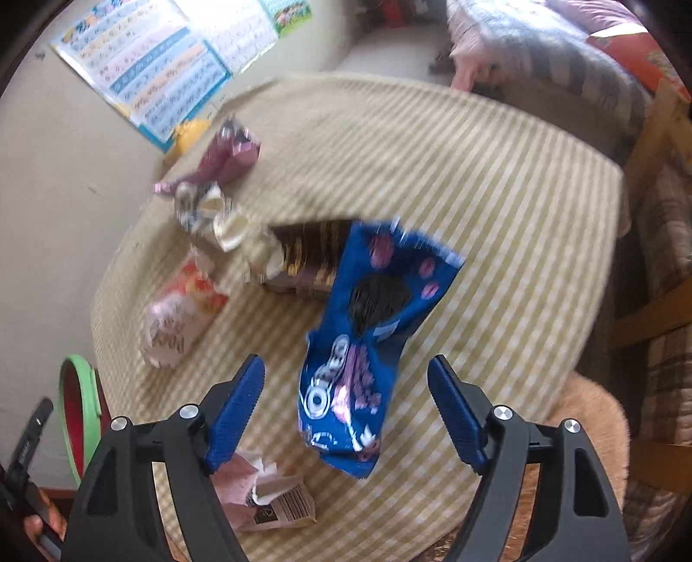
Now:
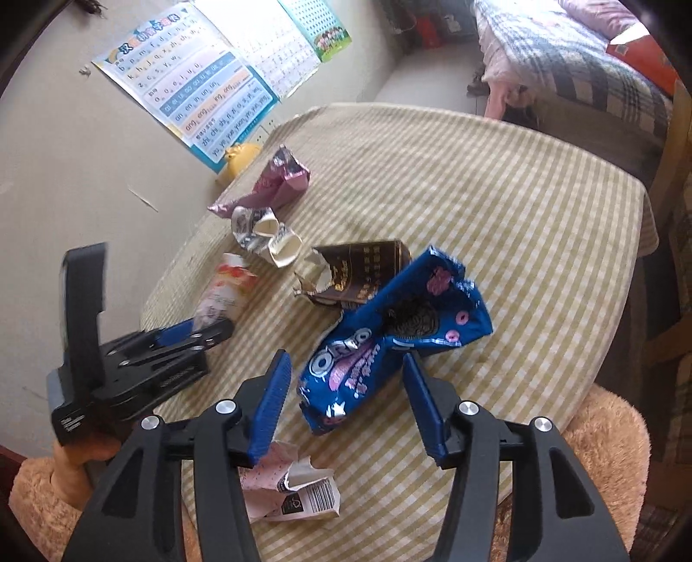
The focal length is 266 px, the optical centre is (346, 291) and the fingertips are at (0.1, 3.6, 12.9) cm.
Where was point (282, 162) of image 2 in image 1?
[230, 135]
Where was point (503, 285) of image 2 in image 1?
[478, 266]
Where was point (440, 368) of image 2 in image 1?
[413, 357]
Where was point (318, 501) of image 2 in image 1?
[293, 510]
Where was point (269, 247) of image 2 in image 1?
[214, 228]
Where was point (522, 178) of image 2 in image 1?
[494, 154]
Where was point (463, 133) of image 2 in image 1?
[430, 105]
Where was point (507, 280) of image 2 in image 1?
[481, 261]
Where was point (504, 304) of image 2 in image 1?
[480, 287]
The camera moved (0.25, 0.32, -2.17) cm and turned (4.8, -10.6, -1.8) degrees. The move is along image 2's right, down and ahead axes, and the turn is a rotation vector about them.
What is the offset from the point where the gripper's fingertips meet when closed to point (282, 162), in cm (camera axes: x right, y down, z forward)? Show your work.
Same point in image 1: (230, 135)
Lens distortion: too large to triangulate
Estimated depth ≈ 24.0 cm
Right of the camera ≈ -6.4 cm
Down from the camera ≈ -13.0 cm
Offset = (right, down, depth) − fingertips = (-6.4, -13.0, 24.0) − (0.1, 3.6, 12.9) = (-6.5, -16.6, 11.1) cm
Between the fingers? no
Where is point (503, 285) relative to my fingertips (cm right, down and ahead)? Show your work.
Same point in image 1: (478, 266)
Lens distortion: too large to triangulate
Estimated depth ≈ 14.6 cm
Right of the camera ≈ 9.9 cm
Down from the camera ≈ -0.3 cm
Offset = (right, down, depth) − fingertips = (9.9, -0.3, 14.6) − (0.1, 3.6, 12.9) = (9.8, -3.9, 1.7) cm
Between the fingers? no
